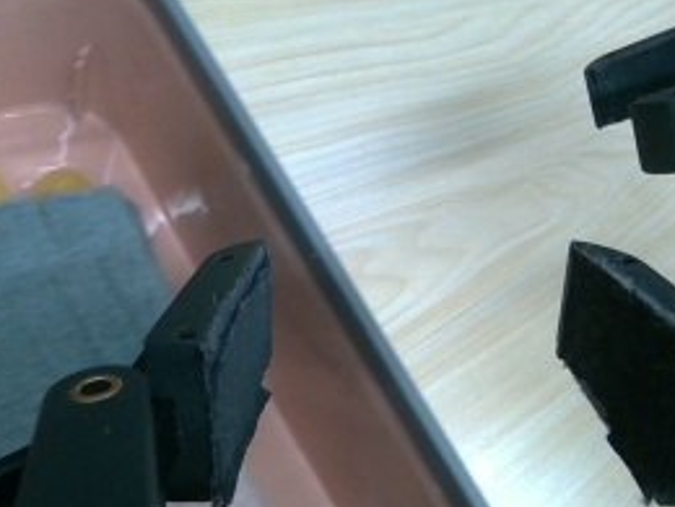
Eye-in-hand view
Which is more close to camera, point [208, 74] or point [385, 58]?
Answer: point [208, 74]
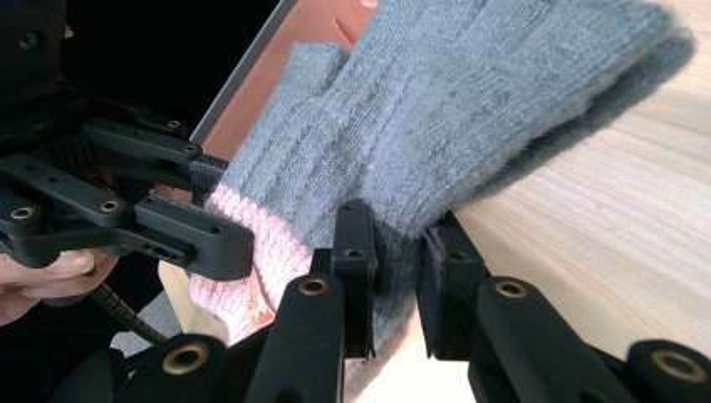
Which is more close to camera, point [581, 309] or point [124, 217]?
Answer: point [124, 217]
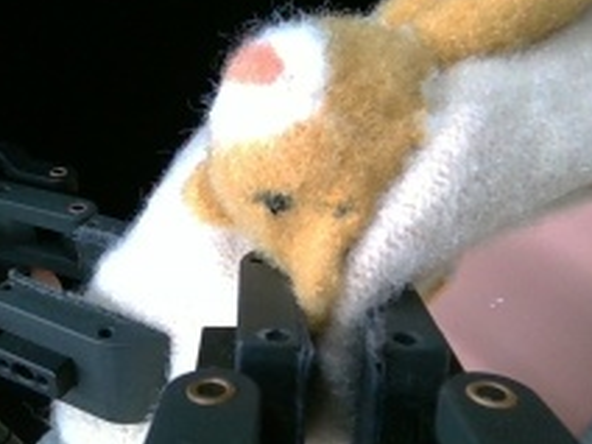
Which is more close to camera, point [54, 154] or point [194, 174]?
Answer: point [194, 174]
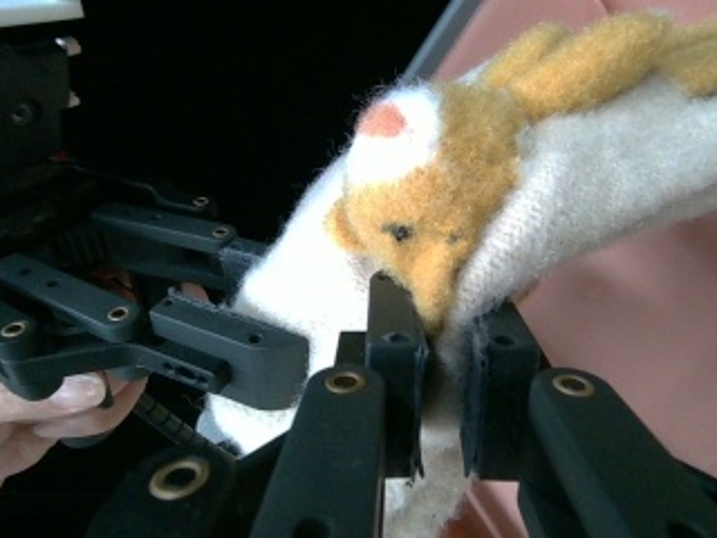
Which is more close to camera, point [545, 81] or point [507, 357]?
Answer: point [507, 357]
